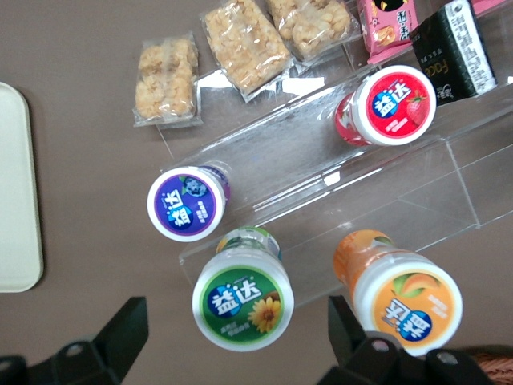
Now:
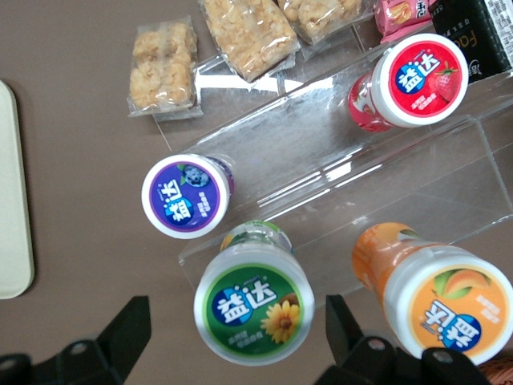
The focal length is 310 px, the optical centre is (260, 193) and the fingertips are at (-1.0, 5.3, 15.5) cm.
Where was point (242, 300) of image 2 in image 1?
[232, 296]
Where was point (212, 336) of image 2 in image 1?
[207, 326]
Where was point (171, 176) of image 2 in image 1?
[174, 187]
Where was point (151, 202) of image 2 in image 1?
[155, 209]
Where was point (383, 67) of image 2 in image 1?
[362, 93]
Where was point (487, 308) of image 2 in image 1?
[437, 305]
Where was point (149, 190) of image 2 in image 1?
[154, 199]
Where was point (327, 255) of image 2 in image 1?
[313, 257]
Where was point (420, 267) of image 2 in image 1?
[382, 270]
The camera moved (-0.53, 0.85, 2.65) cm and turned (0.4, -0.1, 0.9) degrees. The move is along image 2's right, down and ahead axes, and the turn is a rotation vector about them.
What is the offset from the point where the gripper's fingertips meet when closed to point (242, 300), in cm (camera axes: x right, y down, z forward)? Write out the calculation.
Match in image 1: (232, 296)
Lens distortion: small
With the camera's turn undone = (232, 296) rotated by (-0.4, 0.1, -0.9) degrees = (234, 299)
Shift in x = 234 - 242 = -8 px, too small to triangulate
Depth ~ 13.6 cm
Right of the camera = (x - centre x) * depth / focal length = (242 - 260) * 13.6 / 310 = -0.8 cm
Down from the camera = (y - centre y) * depth / focal length = (300 - 193) * 13.6 / 310 = 4.7 cm
Offset = (right, down, depth) - fingertips = (-0.8, 4.7, 13.6) - (-1.0, 5.3, 15.5) = (0.2, -0.6, -1.9) cm
Between the fingers? yes
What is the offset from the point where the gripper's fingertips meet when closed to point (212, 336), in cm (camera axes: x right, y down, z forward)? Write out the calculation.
Match in image 1: (207, 326)
Lens distortion: small
With the camera's turn undone = (207, 326) rotated by (-0.4, 0.1, -0.9) degrees = (210, 329)
Shift in y = 329 - 336 = -7 px, too small to triangulate
Depth ~ 13.8 cm
Right of the camera = (x - centre x) * depth / focal length = (212 - 260) * 13.8 / 310 = -2.1 cm
Down from the camera = (y - centre y) * depth / focal length = (336 - 193) * 13.8 / 310 = 6.4 cm
Offset = (right, down, depth) - fingertips = (-2.1, 6.4, 13.8) - (-1.0, 5.3, 15.5) = (-1.1, 1.1, -1.7) cm
Between the fingers? yes
